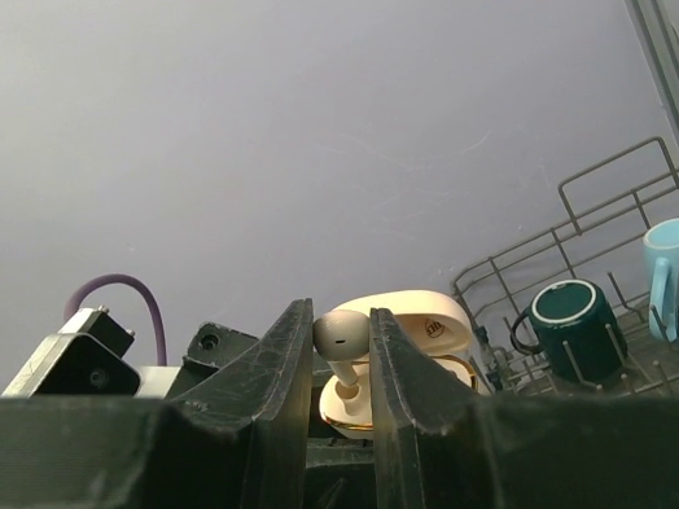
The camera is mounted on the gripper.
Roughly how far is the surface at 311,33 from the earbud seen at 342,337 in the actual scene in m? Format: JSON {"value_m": 0.559}
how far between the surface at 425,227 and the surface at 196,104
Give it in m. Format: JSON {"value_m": 0.325}
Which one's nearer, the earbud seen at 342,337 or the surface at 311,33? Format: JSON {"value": "earbud seen at 342,337"}
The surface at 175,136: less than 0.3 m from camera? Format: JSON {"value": false}
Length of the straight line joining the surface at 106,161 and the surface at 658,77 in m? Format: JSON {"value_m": 0.752}
